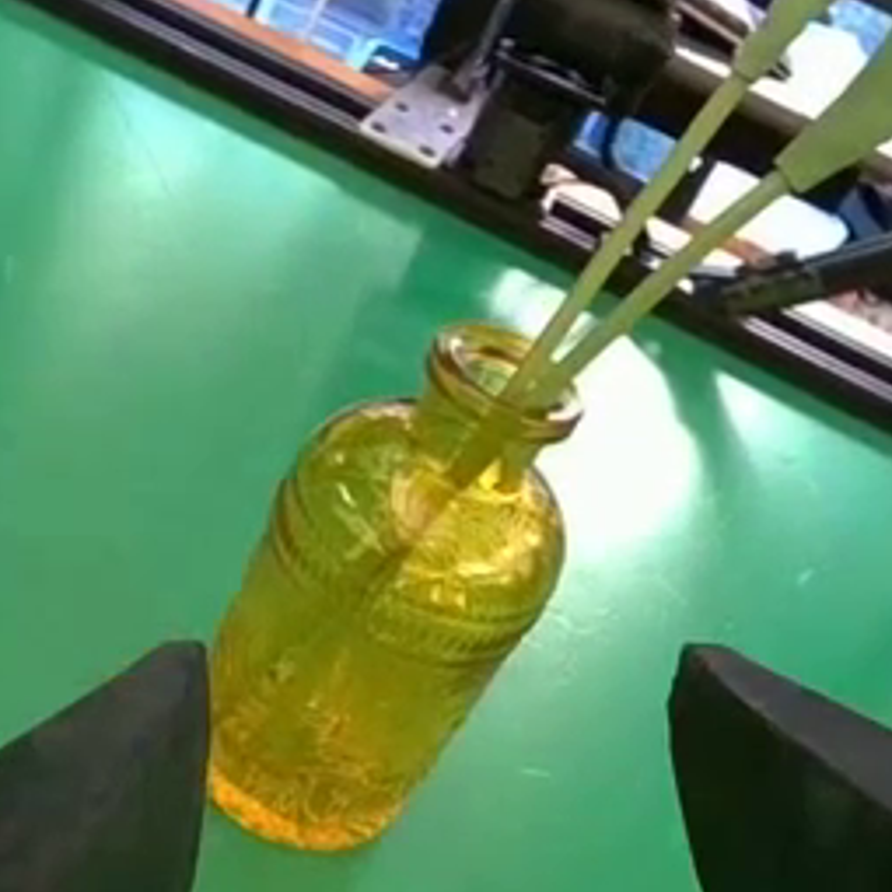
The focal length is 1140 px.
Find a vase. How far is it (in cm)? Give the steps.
Position in the image: (404, 575)
Endpoints: (273, 504), (498, 664)
Apparent size = sqrt((498 - 273)^2 + (664 - 504)^2) = 276 px
Real size ≈ 5.8 cm
Depth = focal length * real size / apparent size = 1140 * 5.8 / 276 = 24.0 cm
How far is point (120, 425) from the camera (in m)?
0.382
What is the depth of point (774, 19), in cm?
20.0
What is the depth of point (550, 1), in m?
0.555
